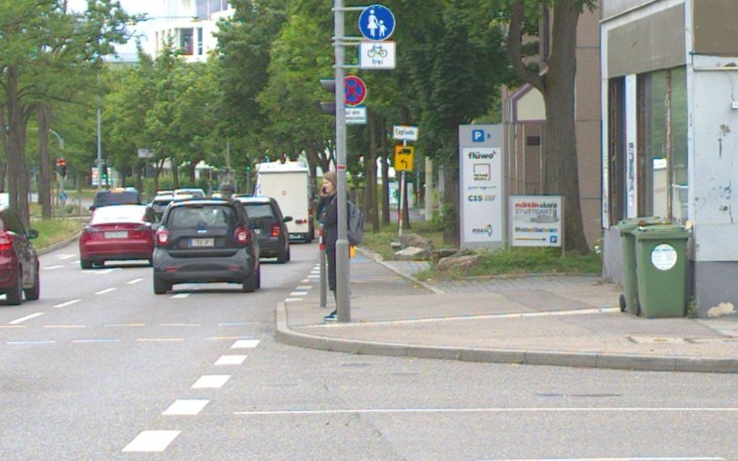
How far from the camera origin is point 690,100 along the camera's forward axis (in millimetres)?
34515

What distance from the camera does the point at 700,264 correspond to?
3105cm

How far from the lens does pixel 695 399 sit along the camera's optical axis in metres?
21.5

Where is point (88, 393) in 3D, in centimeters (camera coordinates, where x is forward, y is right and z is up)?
(2272, -222, -128)

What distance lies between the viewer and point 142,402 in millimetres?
21783

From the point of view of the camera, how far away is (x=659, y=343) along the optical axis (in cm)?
2661

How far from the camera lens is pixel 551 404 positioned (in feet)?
69.3

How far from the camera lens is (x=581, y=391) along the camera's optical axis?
22595 millimetres

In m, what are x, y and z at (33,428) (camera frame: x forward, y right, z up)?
(19.23, -2.25, -1.32)

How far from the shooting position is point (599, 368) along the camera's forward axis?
2500cm

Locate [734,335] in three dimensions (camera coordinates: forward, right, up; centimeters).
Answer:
(2790, 358, -102)

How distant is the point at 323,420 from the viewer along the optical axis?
775 inches

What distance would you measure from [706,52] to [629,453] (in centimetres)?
1563
